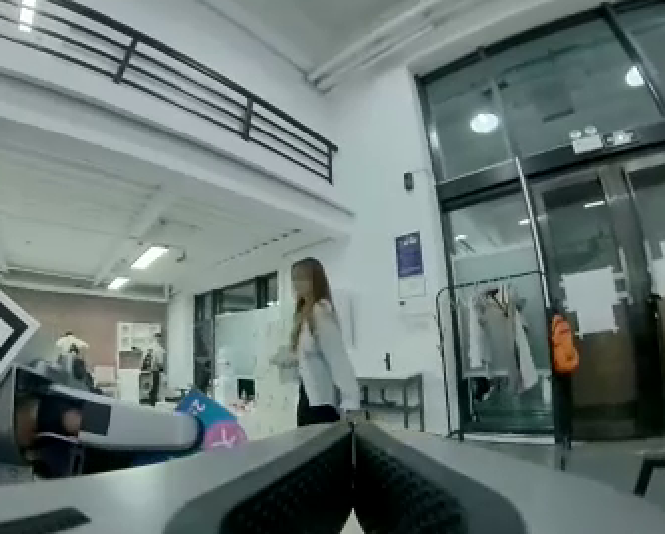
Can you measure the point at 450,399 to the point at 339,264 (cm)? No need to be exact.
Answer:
About 198 cm
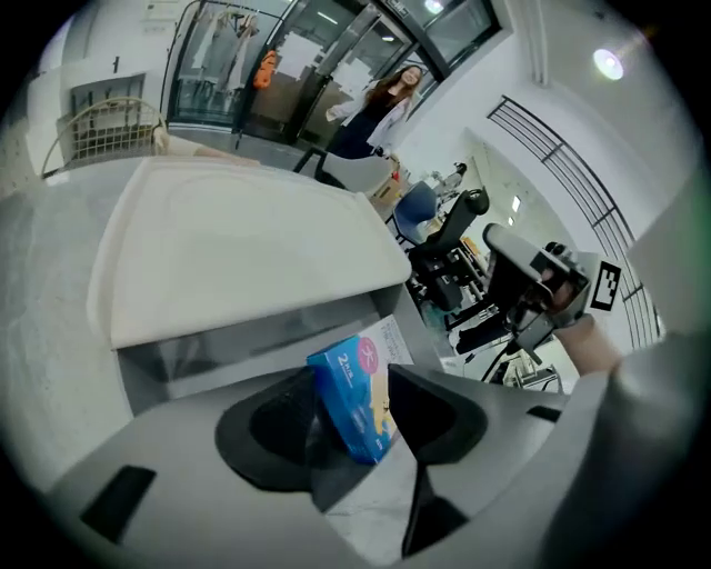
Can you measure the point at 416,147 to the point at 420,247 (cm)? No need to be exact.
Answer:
About 288 cm
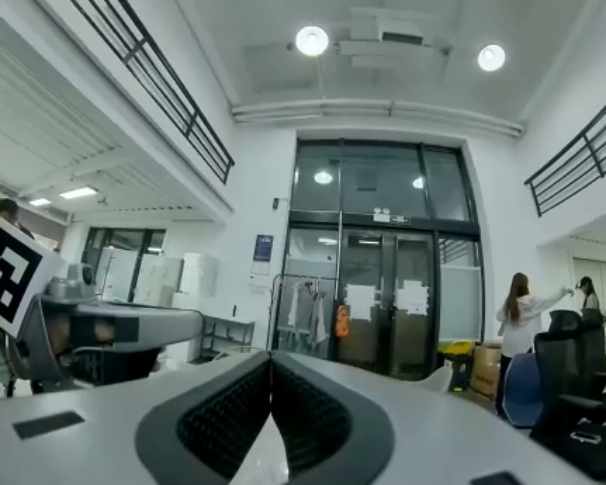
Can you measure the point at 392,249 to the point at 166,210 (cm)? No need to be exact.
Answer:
About 439 cm
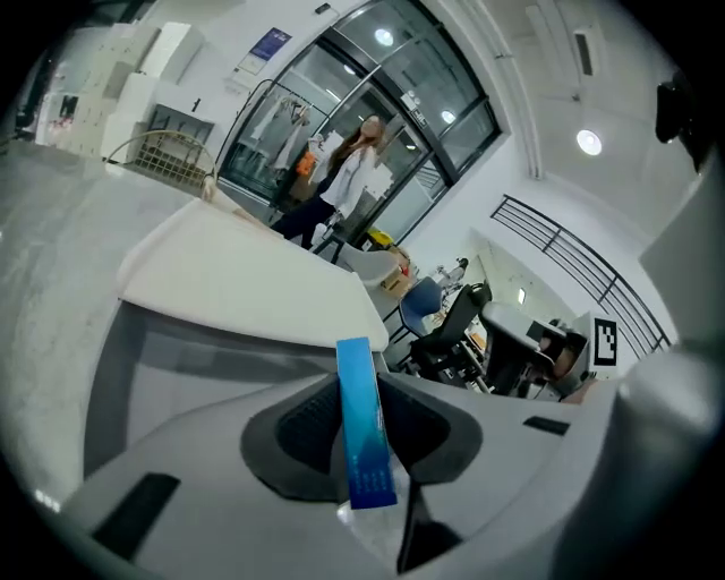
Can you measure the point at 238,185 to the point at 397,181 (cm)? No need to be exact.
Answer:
About 264 cm
